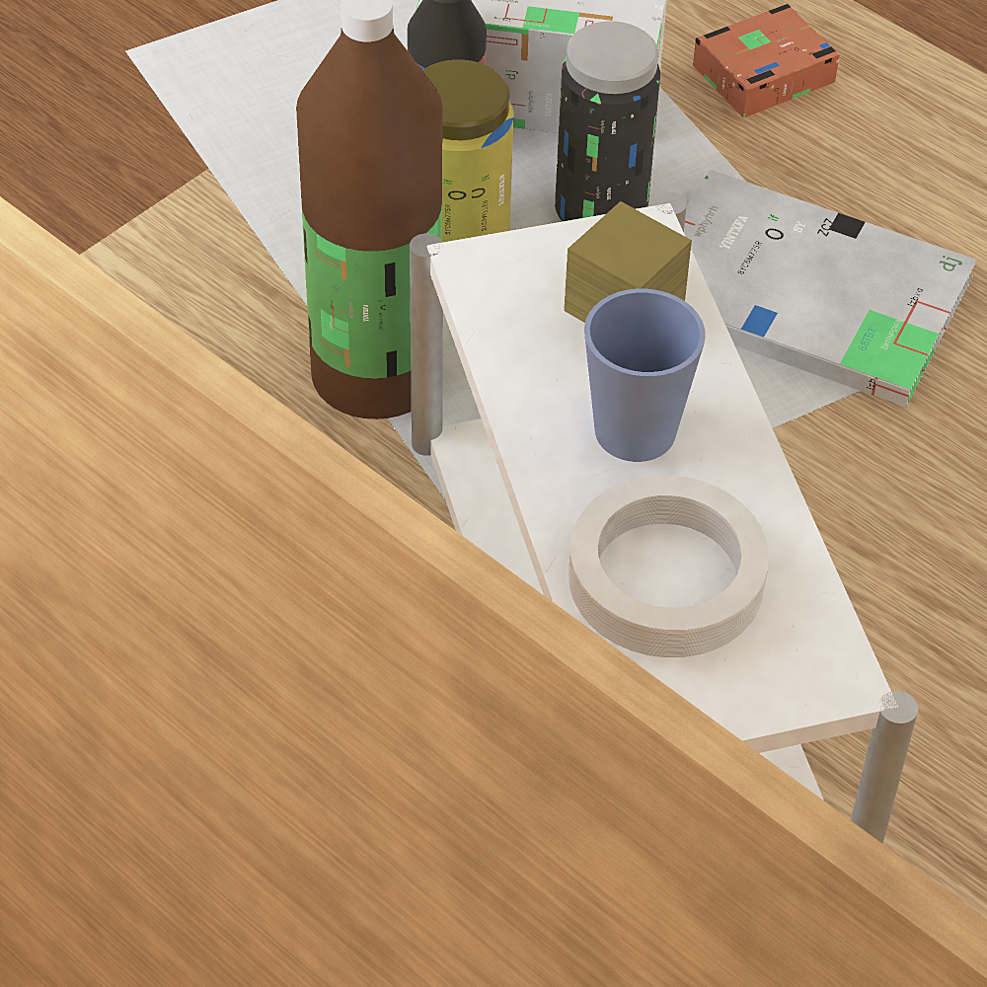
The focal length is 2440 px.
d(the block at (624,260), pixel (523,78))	1.4 ft
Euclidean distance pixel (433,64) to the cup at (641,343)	1.2 ft
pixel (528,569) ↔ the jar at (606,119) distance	1.1 ft
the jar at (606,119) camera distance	5.4 ft
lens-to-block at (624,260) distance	4.6 ft
